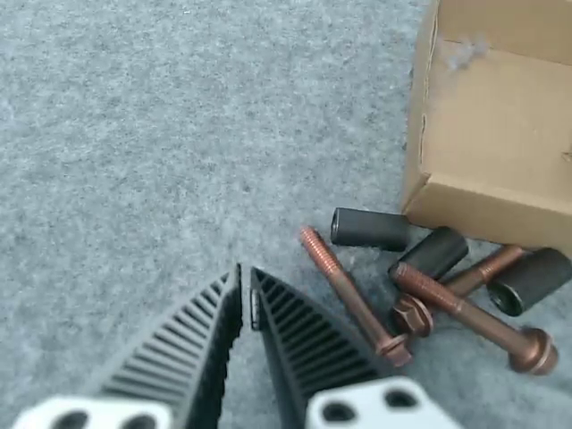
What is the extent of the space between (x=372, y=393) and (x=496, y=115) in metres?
0.202

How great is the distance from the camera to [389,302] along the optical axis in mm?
175

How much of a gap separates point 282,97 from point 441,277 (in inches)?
5.12

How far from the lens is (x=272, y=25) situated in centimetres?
25.8

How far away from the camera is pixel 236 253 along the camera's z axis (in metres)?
0.186

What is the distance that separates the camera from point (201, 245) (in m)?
0.188

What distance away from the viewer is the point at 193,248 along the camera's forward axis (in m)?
0.187

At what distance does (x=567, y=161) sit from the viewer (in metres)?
0.213

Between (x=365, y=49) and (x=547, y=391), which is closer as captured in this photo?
(x=547, y=391)

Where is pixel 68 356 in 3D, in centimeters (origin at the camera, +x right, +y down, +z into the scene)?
(-8.9, 5.6, 16.6)

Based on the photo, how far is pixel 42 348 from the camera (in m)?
0.167

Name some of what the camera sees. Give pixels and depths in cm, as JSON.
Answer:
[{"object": "cardboard box", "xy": [483, 205], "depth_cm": 16.7}]

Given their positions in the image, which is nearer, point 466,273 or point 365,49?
point 466,273

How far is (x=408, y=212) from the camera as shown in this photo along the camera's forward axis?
18.5 cm

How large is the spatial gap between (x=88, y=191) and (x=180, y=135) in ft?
0.180

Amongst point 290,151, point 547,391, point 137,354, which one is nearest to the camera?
point 137,354

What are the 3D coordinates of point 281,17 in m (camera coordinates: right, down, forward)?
(-0.002, -0.131, 0.262)

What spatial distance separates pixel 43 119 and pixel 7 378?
0.450ft
